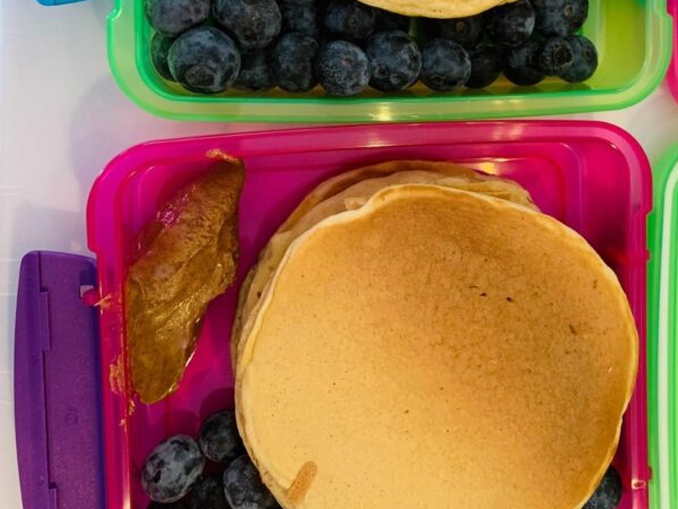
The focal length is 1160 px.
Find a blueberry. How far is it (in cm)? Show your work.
Location: (205, 60)
Opposite edges: (170, 50), (238, 69)
Size in pixels = sqrt((238 - 170)^2 + (69 - 50)^2) = 71 px
Actual size: about 1.7 cm
Distance = focal length * actual size / size in pixels = 1160 * 1.7 / 71 = 27.8 cm
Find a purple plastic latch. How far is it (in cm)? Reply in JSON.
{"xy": [60, 413], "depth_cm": 29.9}
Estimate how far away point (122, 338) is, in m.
0.298
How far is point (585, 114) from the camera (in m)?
0.327
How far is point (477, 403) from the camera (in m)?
0.304
